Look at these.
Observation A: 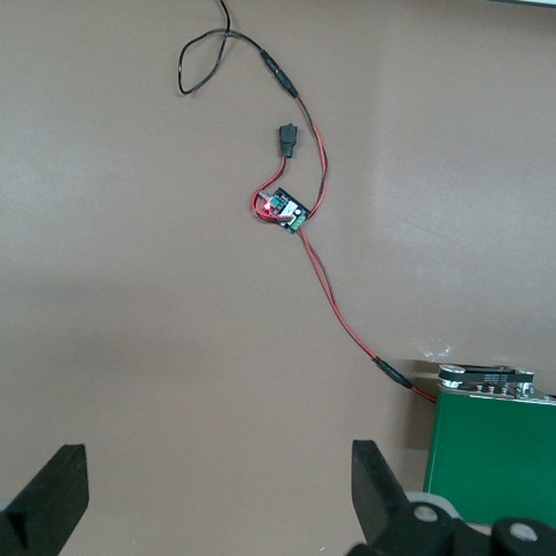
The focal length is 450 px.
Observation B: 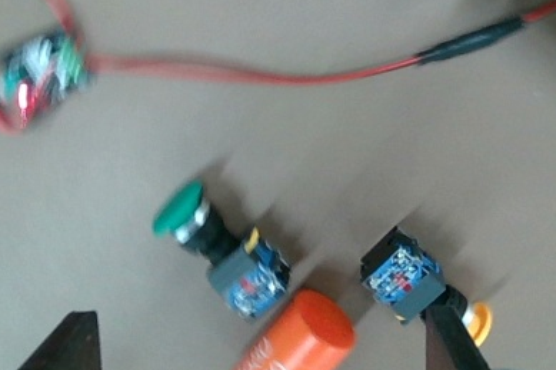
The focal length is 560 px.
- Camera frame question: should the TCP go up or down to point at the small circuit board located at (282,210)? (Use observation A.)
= up
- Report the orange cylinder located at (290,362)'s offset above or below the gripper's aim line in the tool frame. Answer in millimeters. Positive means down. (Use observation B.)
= +98
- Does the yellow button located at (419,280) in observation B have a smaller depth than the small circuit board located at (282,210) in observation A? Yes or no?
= Yes.
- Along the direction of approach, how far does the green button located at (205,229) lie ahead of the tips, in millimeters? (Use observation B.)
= 155
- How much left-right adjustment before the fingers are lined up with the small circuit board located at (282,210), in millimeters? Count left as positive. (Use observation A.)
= -49
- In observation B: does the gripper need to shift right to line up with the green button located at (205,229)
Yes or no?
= No.
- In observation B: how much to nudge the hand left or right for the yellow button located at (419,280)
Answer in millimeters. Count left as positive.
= -78
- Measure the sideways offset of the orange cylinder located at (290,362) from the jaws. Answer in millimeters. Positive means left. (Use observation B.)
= -4
